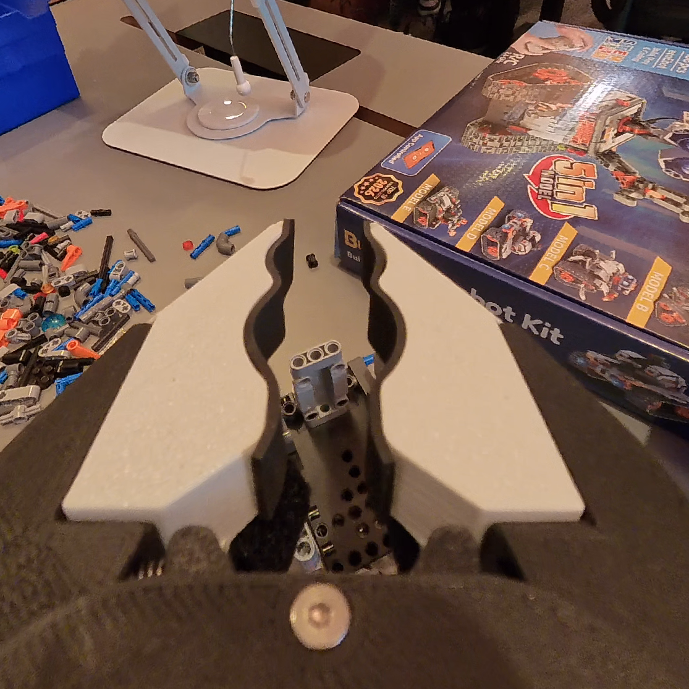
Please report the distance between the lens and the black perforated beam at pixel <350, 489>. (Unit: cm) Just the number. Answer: 23.9
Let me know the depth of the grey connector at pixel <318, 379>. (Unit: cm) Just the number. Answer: 23.2
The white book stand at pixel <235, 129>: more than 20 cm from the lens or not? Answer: yes
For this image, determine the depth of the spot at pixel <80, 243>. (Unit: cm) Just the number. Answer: 38.0
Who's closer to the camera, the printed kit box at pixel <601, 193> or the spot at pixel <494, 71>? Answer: printed kit box at pixel <601, 193>
